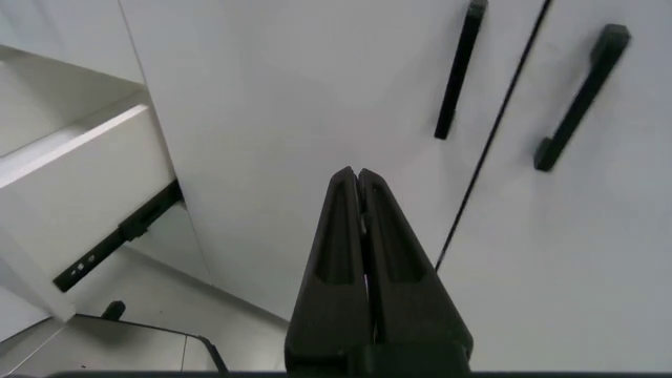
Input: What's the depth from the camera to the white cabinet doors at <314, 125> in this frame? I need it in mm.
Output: 349 mm
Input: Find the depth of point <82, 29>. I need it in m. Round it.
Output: 0.41 m
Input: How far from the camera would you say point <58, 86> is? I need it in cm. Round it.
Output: 62 cm
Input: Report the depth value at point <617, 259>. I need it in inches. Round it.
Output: 12 in
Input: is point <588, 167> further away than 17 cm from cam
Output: Yes
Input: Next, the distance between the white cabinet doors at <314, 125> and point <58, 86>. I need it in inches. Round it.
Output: 22 in
